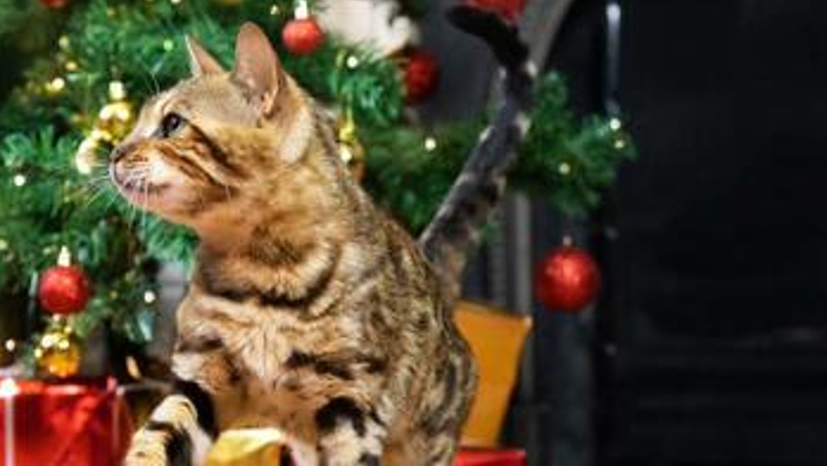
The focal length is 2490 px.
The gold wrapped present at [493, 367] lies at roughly two hundred thirty-seven centimetres from the camera.
